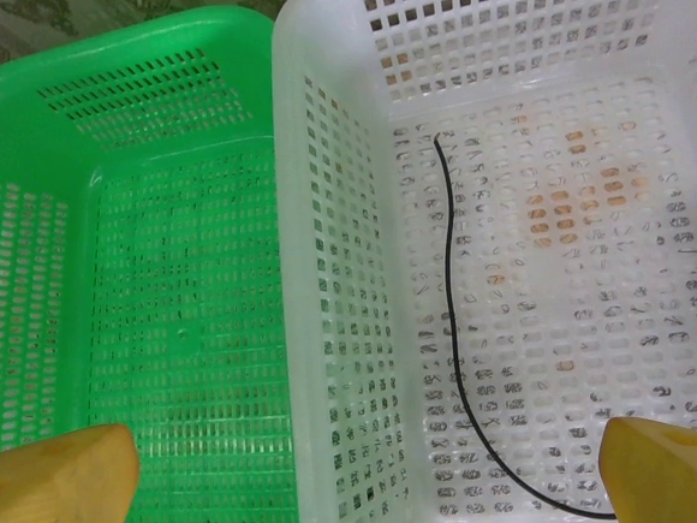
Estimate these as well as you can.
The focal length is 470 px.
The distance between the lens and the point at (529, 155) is 0.30 m.
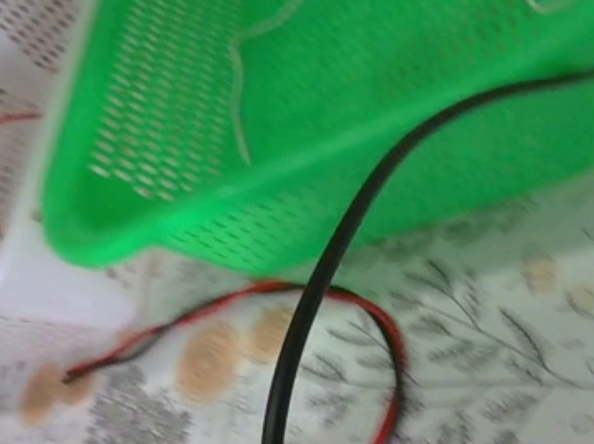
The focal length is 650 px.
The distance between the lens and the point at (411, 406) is 0.24 m.
